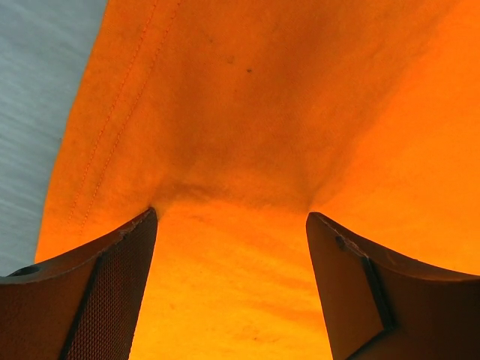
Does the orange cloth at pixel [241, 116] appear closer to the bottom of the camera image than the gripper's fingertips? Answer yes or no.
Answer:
no
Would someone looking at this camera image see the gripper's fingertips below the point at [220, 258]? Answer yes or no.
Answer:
no
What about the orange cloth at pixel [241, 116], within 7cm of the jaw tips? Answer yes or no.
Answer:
yes
